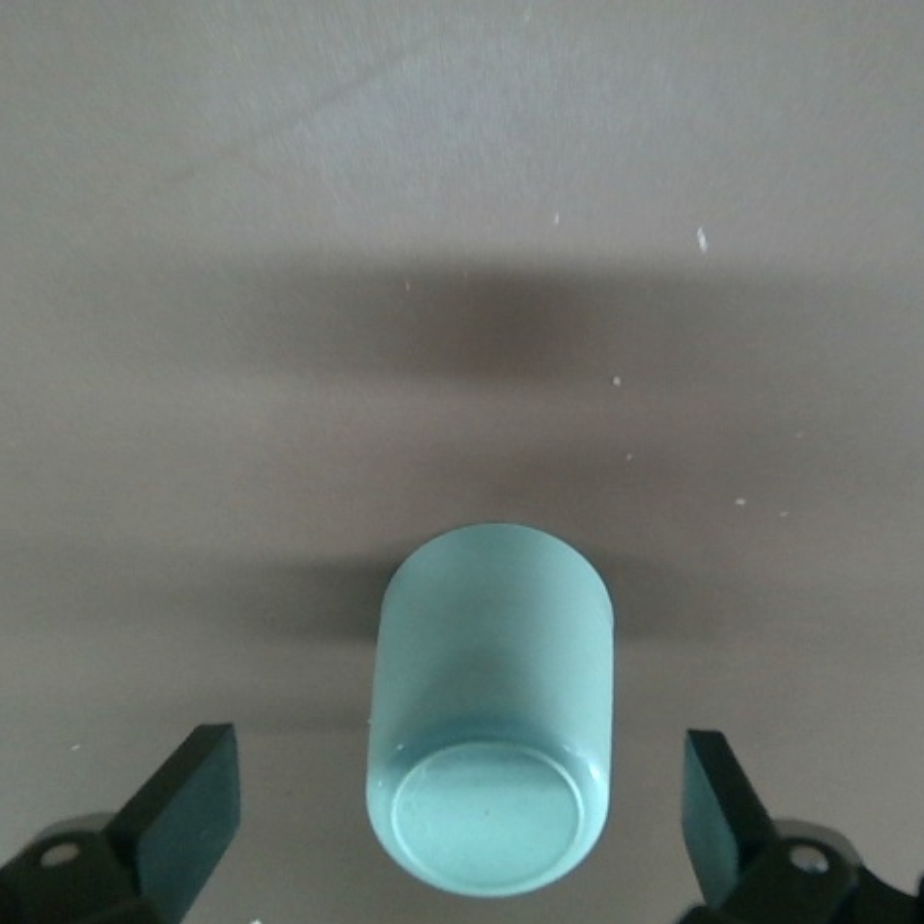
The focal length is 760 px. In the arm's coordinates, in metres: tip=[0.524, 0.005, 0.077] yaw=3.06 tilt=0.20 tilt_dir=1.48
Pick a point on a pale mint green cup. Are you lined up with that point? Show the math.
Pale mint green cup: pixel (495, 659)
Spot straight below the gripper: (468, 747)
Error right in the picture ≈ 0.005 m
Error up in the picture ≈ 0.007 m
Picture right, in the arm's axes = (cos(yaw), sin(yaw)) = (cos(3.06), sin(3.06)) = (-0.997, 0.082)
Picture up, in the arm's axes = (-sin(yaw), cos(yaw)) = (-0.082, -0.997)
Move = error right × picture right + error up × picture up = 0.005 × (-0.997, 0.082) + 0.007 × (-0.082, -0.997) = (-0.006, -0.007) m
Target = tip + move = (0.524, 0.005) + (-0.006, -0.007) = (0.518, -0.002) m
Length of the move = √((-0.006)² + (-0.007)²) = 0.009 m
Lined up (within 0.02 m)? 0.009 < 0.02, so yes
